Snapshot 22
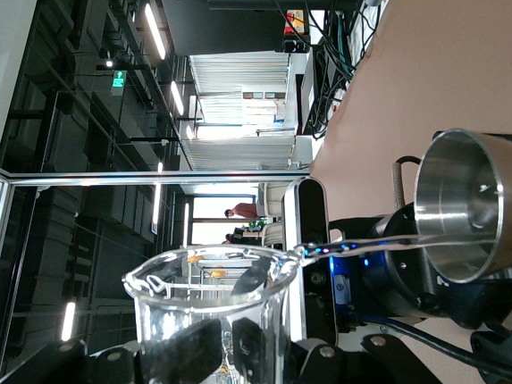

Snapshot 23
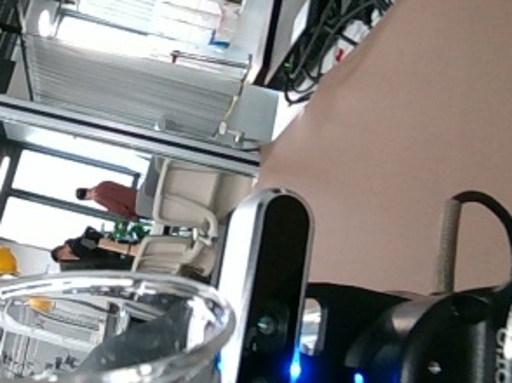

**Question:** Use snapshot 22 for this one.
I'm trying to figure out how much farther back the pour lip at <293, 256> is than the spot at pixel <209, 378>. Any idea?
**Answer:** 0.023 m

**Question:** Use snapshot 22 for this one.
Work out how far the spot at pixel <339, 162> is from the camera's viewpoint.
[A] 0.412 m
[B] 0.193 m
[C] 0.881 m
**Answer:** C

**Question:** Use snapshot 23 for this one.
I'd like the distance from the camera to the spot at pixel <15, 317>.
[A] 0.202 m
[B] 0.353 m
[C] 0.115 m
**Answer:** C

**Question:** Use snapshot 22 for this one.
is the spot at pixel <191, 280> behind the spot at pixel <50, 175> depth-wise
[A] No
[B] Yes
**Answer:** A

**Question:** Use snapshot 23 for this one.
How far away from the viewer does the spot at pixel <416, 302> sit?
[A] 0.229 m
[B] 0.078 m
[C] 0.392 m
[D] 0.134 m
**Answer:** A

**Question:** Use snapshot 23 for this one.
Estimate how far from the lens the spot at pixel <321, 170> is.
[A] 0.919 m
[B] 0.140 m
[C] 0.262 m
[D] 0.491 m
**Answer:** A

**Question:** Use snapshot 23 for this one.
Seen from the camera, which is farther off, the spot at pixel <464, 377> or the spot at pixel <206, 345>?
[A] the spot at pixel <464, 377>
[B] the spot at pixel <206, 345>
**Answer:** A

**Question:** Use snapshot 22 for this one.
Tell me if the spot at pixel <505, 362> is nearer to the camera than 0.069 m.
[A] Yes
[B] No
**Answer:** B

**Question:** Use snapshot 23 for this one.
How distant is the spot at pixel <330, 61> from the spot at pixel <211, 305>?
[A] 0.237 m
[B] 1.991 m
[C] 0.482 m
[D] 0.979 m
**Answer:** D

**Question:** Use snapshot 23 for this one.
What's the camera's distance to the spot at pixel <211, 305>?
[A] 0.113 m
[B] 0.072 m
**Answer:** A

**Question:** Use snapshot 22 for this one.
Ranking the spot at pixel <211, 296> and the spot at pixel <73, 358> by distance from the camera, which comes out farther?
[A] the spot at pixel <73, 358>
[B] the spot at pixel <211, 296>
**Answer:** B

